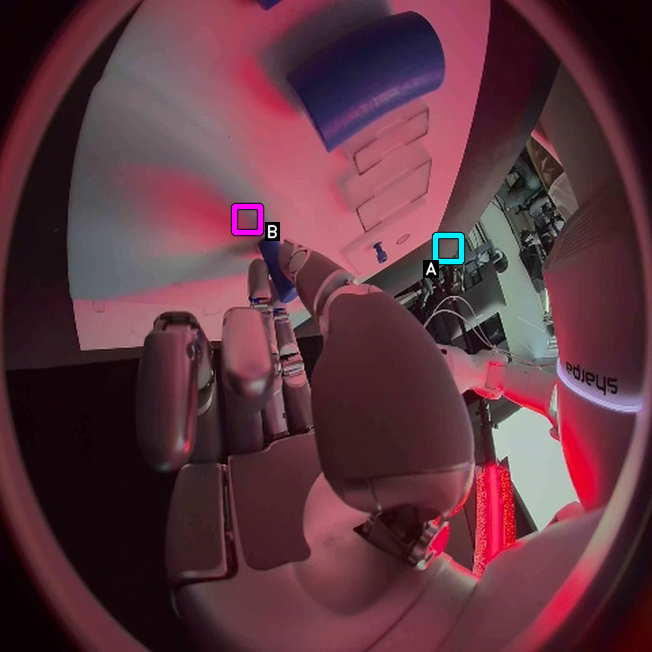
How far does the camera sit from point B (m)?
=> I'd estimate 0.110 m.
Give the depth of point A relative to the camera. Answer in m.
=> Somewhere near 0.448 m.
